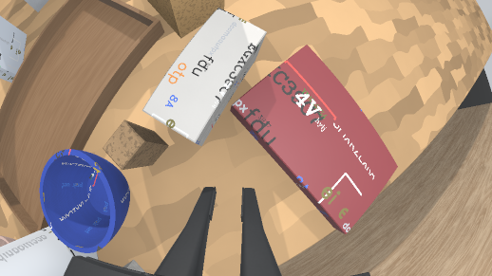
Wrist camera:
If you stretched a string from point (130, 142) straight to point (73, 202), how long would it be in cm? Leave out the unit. 10.2
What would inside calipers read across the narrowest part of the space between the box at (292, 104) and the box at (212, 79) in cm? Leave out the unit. 0.5
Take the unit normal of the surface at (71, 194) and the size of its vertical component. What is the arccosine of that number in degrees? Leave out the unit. 74
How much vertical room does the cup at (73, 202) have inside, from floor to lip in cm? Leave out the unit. 5.0
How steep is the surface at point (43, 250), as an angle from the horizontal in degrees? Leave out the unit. 90
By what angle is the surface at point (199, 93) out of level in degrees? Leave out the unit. 0
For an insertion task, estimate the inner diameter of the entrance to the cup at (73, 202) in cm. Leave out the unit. 6.5
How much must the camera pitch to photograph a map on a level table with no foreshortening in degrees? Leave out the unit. 9
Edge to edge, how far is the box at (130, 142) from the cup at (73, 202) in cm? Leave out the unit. 1.3
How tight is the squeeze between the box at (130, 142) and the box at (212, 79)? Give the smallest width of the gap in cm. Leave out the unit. 1.0
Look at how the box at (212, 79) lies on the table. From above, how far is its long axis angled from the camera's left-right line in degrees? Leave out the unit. 60
